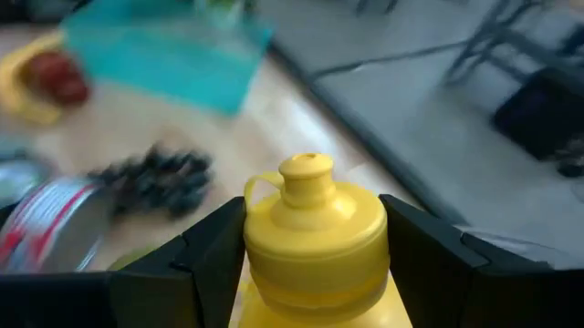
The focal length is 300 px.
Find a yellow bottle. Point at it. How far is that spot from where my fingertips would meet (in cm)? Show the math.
Where the fingertips would meet: pixel (320, 213), depth ~ 10.9 cm
Yellow bottle: pixel (323, 286), depth ~ 7.7 cm
Ahead = object depth - fingertip depth = 7.7 - 10.9 = -3.2 cm
Right of the fingertips ~ -0.2 cm
Down from the fingertips ~ 1.4 cm
Total distance = sqrt(ahead**2 + right**2 + down**2) = sqrt((-3.2)**2 + (-0.2)**2 + 1.4**2) = 3.5 cm
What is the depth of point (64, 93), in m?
0.355
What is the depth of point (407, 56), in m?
2.826
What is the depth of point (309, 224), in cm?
8.1
